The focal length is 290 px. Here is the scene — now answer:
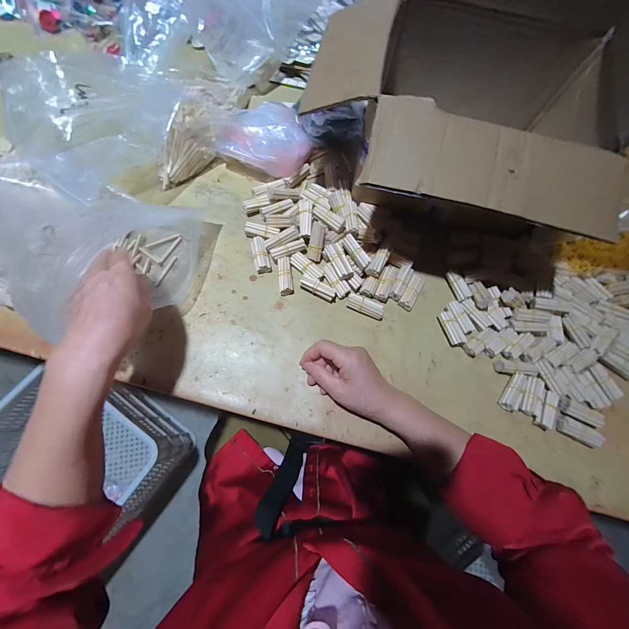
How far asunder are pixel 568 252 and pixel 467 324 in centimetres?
22.4

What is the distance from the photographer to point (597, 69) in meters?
0.42

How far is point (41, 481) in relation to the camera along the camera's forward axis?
0.801 ft

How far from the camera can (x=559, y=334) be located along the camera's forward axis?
44.0 centimetres

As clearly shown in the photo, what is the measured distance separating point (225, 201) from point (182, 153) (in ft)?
0.33

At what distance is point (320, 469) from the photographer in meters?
0.50

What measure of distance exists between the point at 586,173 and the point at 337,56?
346mm

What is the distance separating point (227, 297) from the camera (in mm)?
438

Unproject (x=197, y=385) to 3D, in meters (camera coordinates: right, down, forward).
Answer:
(-0.157, 0.095, 0.386)

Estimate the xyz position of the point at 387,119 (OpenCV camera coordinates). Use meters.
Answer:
(0.085, -0.226, 0.334)

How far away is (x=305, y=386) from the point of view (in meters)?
0.40

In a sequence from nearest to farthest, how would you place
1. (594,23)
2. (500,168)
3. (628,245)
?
(500,168) → (594,23) → (628,245)

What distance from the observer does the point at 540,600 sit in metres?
0.25

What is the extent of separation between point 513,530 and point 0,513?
0.48 meters

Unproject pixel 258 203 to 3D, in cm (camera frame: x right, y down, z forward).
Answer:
(-9.3, -18.3, 47.7)

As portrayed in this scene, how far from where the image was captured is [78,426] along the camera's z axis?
0.26 metres

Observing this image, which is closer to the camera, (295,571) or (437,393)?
(295,571)

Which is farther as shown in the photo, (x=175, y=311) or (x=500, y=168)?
(x=175, y=311)

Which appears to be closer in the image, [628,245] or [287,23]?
[628,245]

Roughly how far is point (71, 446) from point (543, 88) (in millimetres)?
811

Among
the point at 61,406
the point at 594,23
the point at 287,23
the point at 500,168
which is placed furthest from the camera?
the point at 287,23

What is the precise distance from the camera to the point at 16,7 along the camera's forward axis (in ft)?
2.02

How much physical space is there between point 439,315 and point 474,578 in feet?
0.98
